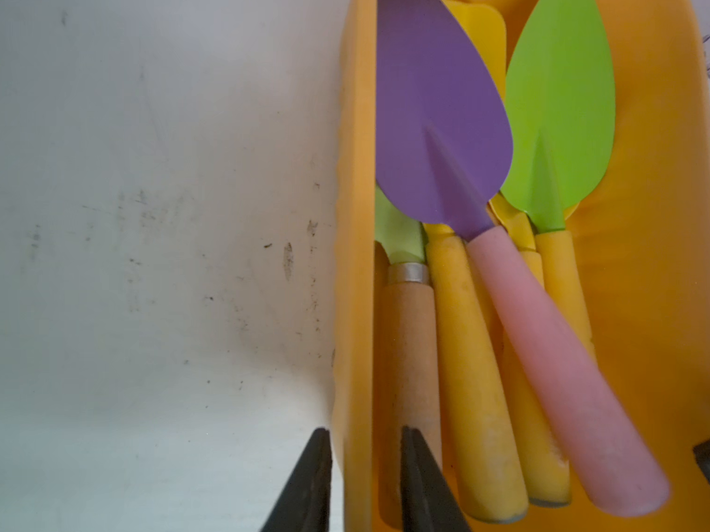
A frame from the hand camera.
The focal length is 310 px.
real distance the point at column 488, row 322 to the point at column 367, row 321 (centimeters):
7.6
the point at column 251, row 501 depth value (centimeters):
12.3
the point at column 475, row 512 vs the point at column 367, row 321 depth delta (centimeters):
3.2
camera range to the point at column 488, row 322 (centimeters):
13.1
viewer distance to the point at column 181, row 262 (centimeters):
12.4
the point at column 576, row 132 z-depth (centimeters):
15.6
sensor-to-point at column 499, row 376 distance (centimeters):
12.1
